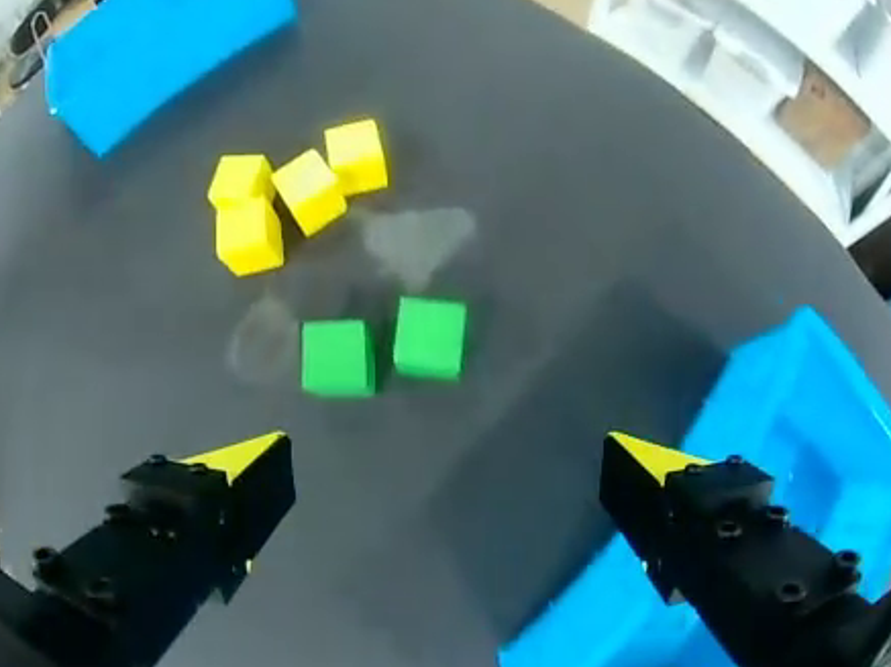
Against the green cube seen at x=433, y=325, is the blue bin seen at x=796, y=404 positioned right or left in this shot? right
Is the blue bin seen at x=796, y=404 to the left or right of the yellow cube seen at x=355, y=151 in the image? right
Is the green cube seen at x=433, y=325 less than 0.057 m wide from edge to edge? yes
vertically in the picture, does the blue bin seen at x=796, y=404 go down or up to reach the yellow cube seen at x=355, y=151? up
